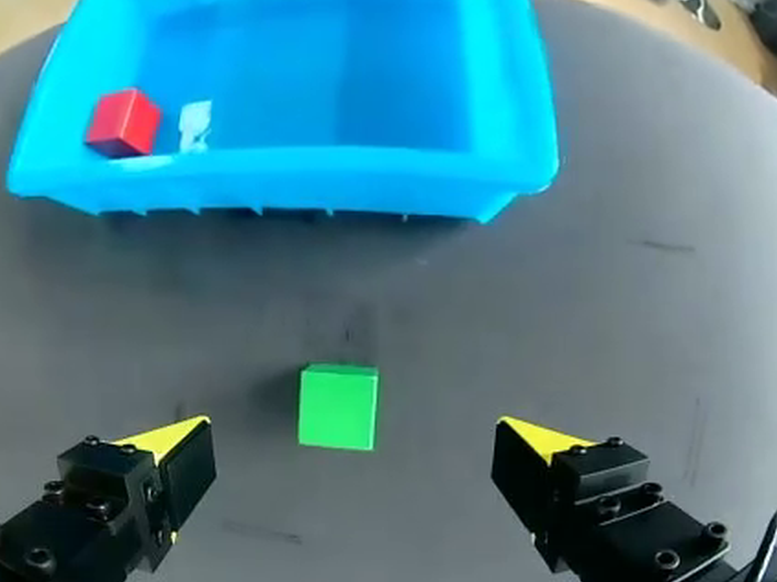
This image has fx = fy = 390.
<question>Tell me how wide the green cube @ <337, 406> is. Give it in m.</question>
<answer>approx. 0.030 m</answer>
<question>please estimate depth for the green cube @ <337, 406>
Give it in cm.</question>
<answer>approx. 14.3 cm</answer>
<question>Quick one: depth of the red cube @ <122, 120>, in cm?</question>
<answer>approx. 15.5 cm</answer>
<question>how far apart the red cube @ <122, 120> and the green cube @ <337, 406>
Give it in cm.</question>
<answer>approx. 17.3 cm</answer>
